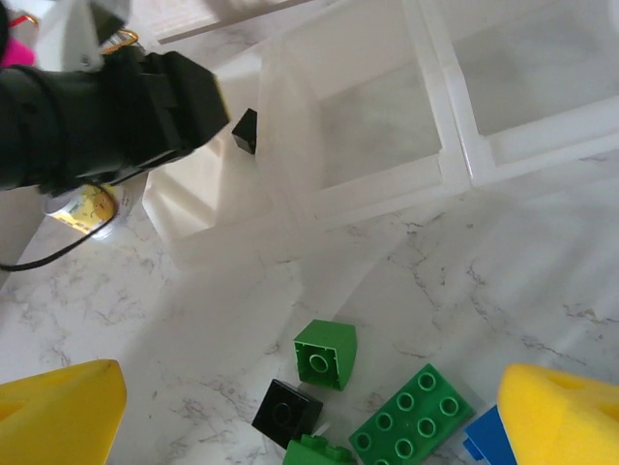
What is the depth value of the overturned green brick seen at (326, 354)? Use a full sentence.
The overturned green brick seen at (326, 354) sits 23.9 cm from the camera.
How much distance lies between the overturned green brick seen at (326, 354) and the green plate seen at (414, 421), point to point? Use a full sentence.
The straight-line distance between the overturned green brick seen at (326, 354) and the green plate seen at (414, 421) is 6.4 cm.
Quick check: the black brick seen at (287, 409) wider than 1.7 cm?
Yep
